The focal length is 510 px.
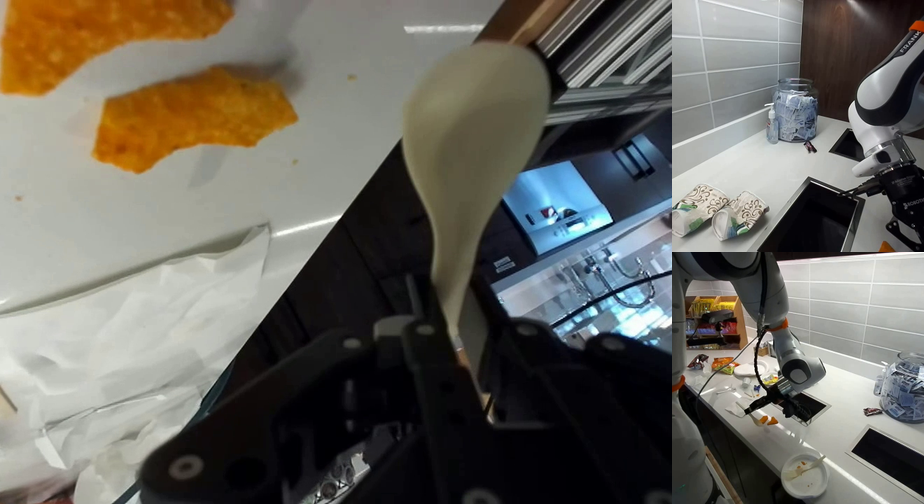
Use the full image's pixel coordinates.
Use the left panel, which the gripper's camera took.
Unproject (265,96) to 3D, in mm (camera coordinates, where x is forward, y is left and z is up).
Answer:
(148, 20, 45)

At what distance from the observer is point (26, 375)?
0.265 metres

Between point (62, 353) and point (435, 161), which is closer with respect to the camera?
point (435, 161)

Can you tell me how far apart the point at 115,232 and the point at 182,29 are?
9.2 cm

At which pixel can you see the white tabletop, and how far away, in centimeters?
[75,239], 17.6 centimeters

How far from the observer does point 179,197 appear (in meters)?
0.184

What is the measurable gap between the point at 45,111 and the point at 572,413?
0.426 ft

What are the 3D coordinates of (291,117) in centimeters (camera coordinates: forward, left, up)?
(15.8, 1.3, 4.1)

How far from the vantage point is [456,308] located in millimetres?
154

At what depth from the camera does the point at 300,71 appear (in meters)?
0.154

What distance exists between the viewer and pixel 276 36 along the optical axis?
0.448 ft

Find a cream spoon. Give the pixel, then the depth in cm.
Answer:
(463, 184), 14.3 cm

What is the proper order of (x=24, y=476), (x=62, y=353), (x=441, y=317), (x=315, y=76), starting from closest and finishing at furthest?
(x=441, y=317) < (x=315, y=76) < (x=62, y=353) < (x=24, y=476)

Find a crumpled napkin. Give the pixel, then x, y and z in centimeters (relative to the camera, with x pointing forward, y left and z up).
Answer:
[140,312], at (25.8, 9.7, -3.0)

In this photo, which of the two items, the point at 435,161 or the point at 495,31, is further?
the point at 495,31

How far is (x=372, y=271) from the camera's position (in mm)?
1527

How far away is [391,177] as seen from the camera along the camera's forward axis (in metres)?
1.630

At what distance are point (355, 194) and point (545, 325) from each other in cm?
14.5

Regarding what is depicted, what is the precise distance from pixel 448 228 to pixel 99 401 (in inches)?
12.86

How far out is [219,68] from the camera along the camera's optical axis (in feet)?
0.449
